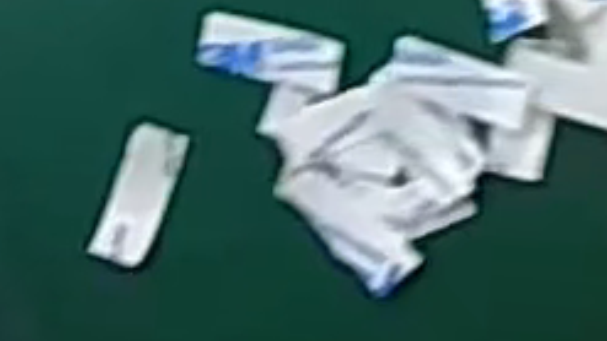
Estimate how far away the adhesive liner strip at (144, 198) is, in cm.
32.8
